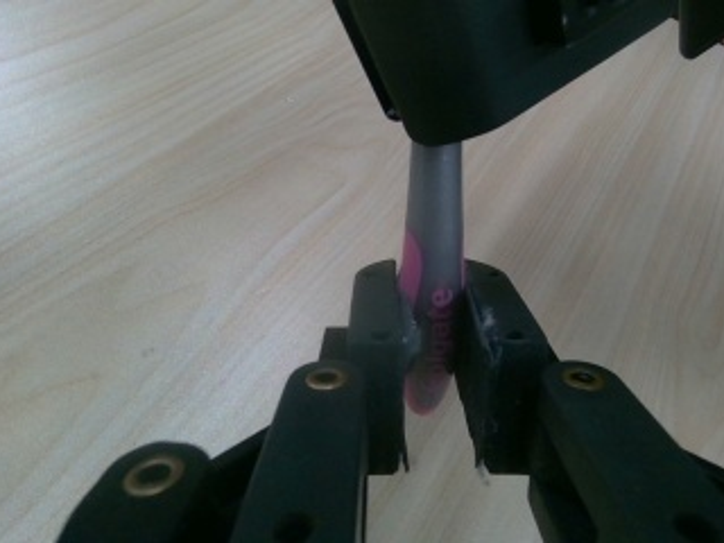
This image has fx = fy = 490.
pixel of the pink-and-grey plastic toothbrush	(433,281)
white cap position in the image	Can't see any white cap.
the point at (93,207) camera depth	174 millimeters.
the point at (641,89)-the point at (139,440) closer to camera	The point at (139,440).
